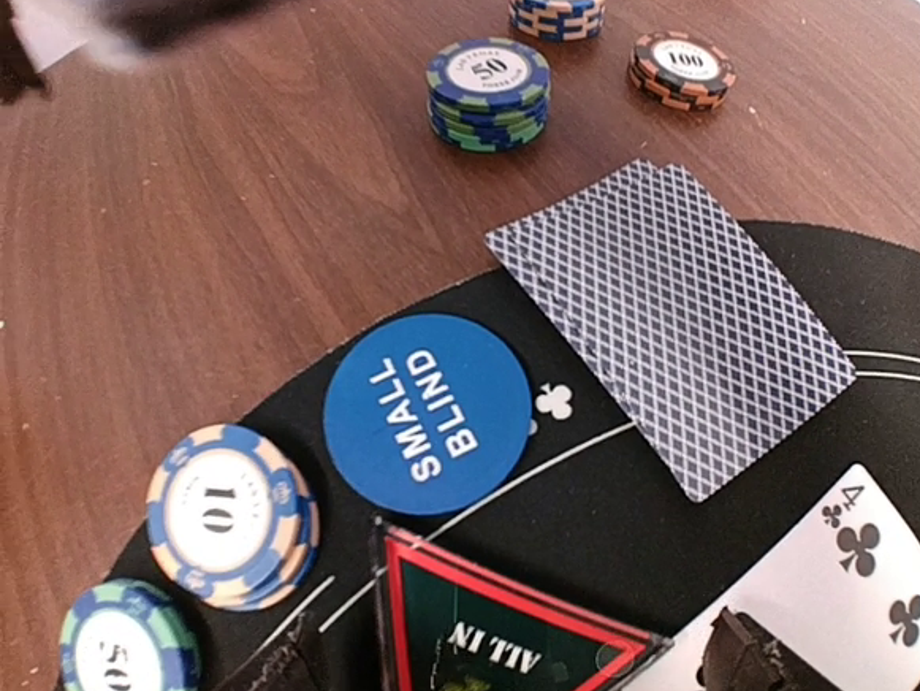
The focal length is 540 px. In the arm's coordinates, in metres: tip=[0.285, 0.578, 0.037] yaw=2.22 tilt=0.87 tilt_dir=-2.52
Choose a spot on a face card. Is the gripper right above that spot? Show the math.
Face card: pixel (849, 590)
Going straight down, the gripper lands at: (522, 648)
Offset right in the picture ≈ 0.082 m
Offset up in the picture ≈ 0.004 m
Picture right, in the arm's axes = (cos(yaw), sin(yaw)) = (cos(2.22), sin(2.22)) = (-0.605, 0.797)
Picture up, in the arm's axes = (-sin(yaw), cos(yaw)) = (-0.797, -0.605)
Move = offset right × picture right + offset up × picture up = 0.082 × (-0.605, 0.797) + 0.004 × (-0.797, -0.605) = (-0.053, 0.063) m
New position = tip + move = (0.285, 0.578) + (-0.053, 0.063) = (0.232, 0.641) m
Length of the move = √((-0.053)² + 0.063²) = 0.082 m
Lined up (within 0.02 m)? 0.082 ≥ 0.02, so no
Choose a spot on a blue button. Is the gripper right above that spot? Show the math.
Blue button: pixel (428, 408)
Going straight down, the gripper lands at: (522, 648)
Offset right in the picture ≈ -0.020 m
Offset up in the picture ≈ 0.053 m
Picture right, in the arm's axes = (cos(yaw), sin(yaw)) = (cos(2.22), sin(2.22)) = (-0.605, 0.797)
Picture up, in the arm's axes = (-sin(yaw), cos(yaw)) = (-0.797, -0.605)
Move = offset right × picture right + offset up × picture up = -0.020 × (-0.605, 0.797) + 0.053 × (-0.797, -0.605) = (-0.030, -0.048) m
New position = tip + move = (0.285, 0.578) + (-0.030, -0.048) = (0.255, 0.530) m
Length of the move = √((-0.030)² + (-0.048)²) = 0.057 m
Lined up (within 0.02 m)? 0.057 ≥ 0.02, so no
